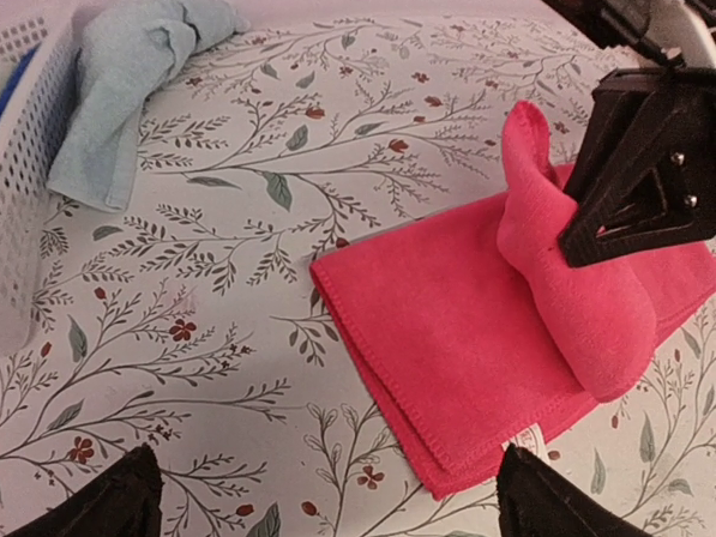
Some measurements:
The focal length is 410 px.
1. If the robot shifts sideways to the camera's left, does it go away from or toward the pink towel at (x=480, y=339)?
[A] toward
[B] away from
[B] away from
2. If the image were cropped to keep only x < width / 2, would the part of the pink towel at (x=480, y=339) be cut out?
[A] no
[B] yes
[B] yes
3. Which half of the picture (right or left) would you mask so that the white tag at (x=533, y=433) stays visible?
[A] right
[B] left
[B] left
